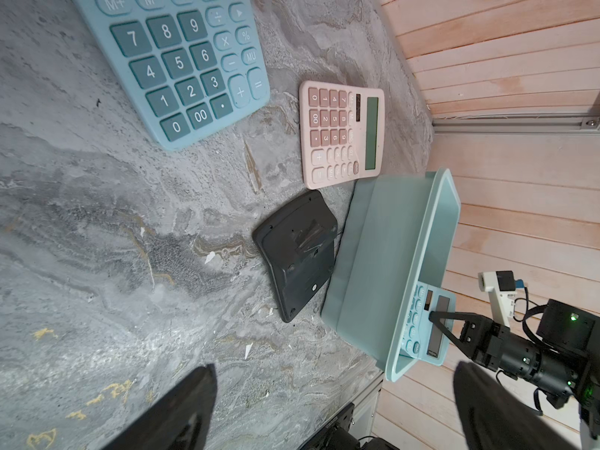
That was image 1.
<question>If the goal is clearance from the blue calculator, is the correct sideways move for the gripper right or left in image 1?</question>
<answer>right</answer>
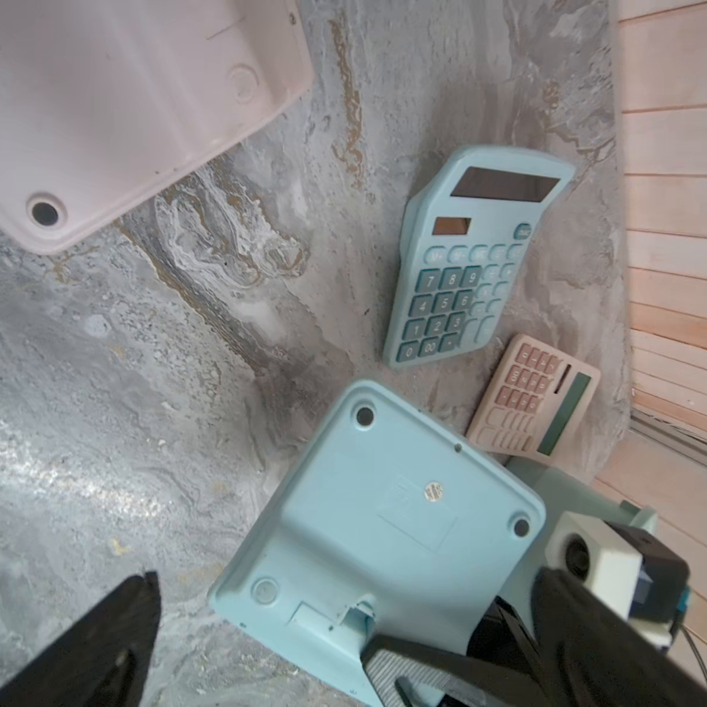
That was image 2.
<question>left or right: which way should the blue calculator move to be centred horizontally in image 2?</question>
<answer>left</answer>
